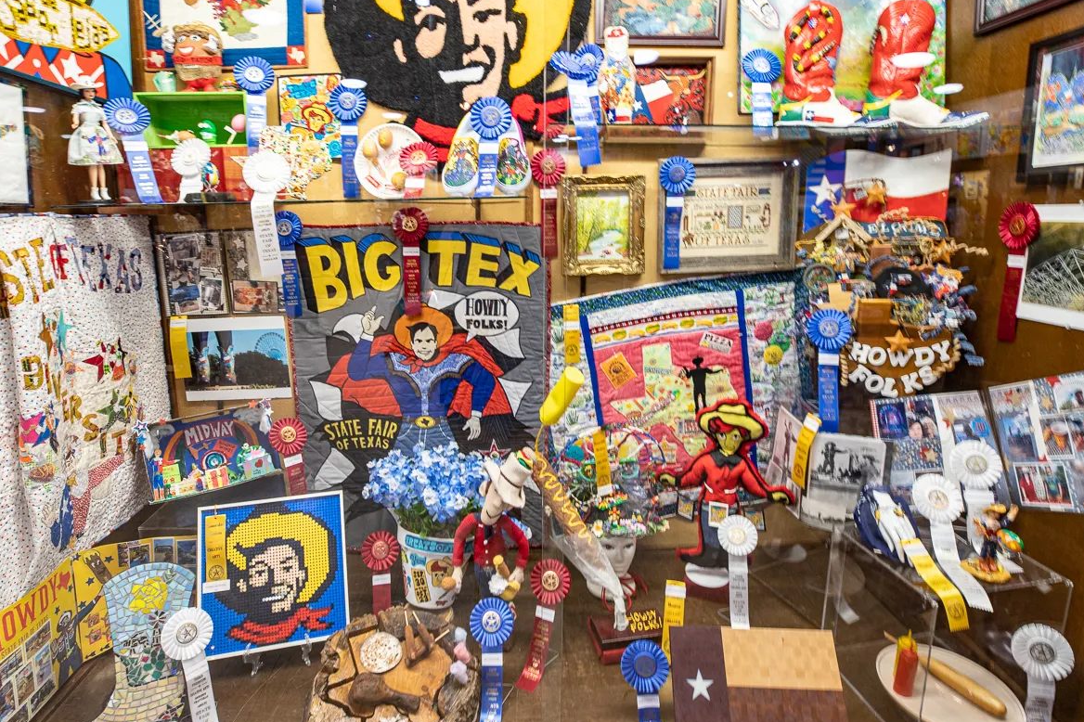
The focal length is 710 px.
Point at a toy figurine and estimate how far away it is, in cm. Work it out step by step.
Pixel: (723, 484)
Edge pixels: (697, 592), (739, 401)
Span in pixels = sqrt((739 - 697)^2 + (592 - 401)^2) = 196 px
True span: about 38.4 cm
Depth = focal length * true span / span in pixels = 710 * 38.4 / 196 = 139.1 cm
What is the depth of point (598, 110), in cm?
147.6
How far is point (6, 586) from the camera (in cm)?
121.5
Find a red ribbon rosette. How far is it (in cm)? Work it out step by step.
Pixel: (1015, 246)
Edge pixels: (1005, 341), (1022, 202)
Span in pixels = sqrt((1022 - 1005)^2 + (341 - 202)^2) = 140 px
True span: about 26.8 cm
Depth = focal length * true span / span in pixels = 710 * 26.8 / 140 = 135.9 cm
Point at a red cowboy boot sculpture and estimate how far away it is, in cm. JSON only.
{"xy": [814, 67], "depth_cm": 148.5}
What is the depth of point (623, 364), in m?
1.60
